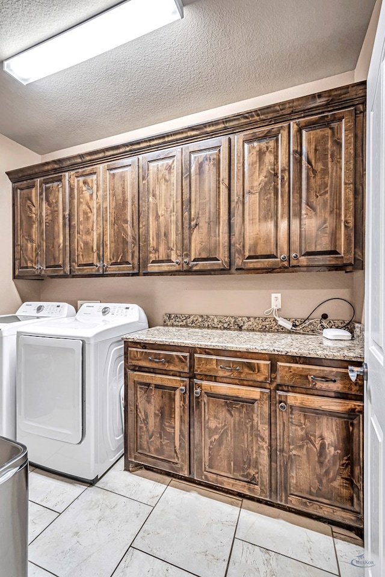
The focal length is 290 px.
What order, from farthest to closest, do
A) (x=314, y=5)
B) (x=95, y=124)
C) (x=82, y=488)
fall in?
(x=95, y=124) > (x=82, y=488) > (x=314, y=5)

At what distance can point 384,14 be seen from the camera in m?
0.79

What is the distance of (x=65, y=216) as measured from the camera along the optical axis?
8.39 feet

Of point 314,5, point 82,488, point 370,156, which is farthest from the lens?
point 82,488

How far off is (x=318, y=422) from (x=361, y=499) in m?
0.40

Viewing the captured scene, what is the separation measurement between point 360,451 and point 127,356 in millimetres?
1408

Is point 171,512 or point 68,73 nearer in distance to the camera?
point 171,512

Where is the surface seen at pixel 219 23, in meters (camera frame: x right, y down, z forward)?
(0.15, -1.44, 1.56)

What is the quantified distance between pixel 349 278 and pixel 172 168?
1474 mm

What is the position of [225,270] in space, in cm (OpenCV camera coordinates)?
(23, -13, 197)

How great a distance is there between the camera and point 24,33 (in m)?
1.63

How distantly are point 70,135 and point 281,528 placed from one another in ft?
11.1

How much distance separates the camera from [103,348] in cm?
193

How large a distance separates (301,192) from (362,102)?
1.88 ft

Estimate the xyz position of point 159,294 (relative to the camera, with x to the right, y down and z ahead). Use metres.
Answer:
(-0.29, 0.06, 2.56)

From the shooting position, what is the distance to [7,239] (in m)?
2.76

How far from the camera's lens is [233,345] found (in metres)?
1.65

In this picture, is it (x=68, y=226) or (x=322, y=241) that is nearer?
(x=322, y=241)

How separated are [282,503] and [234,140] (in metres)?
2.20

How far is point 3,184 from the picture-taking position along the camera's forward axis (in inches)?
107

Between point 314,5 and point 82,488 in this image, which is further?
point 82,488

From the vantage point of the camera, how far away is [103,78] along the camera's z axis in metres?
1.95

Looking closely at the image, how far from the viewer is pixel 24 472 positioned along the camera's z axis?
1.72 ft
